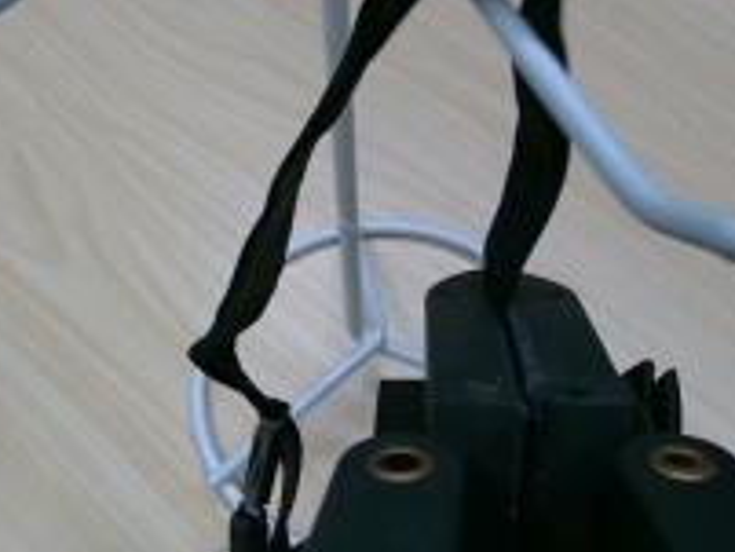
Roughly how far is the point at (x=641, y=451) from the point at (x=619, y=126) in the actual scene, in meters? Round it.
0.31
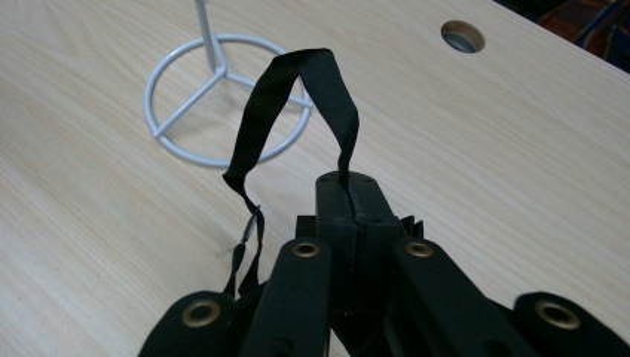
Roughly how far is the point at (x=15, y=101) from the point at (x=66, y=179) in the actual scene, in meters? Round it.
0.08
